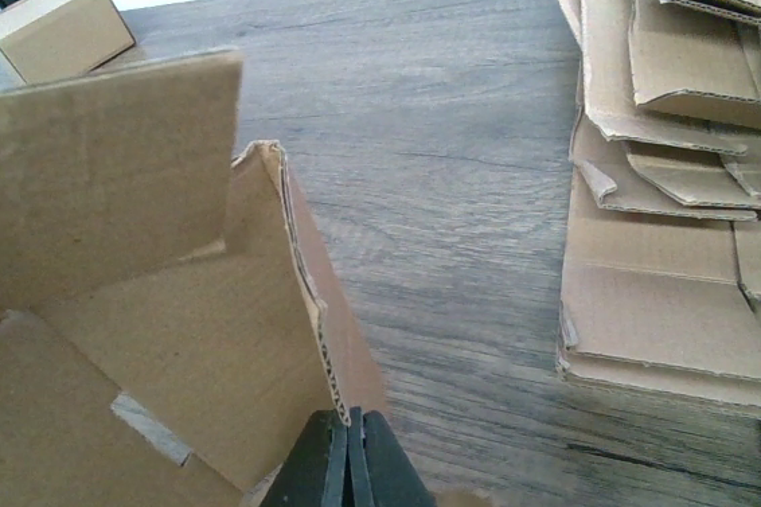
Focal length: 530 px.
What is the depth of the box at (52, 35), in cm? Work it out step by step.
Physical size ~ 11.5 cm
Endpoints: (3, 65), (111, 2)
Size in the image = sqrt((111 - 3)**2 + (65 - 2)**2) = 125 px
Distance = focal length * physical size / size in the image = 530 * 11.5 / 125 = 48.8 cm
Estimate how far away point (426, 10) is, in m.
0.404
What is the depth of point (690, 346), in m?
0.151
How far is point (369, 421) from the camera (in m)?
0.087
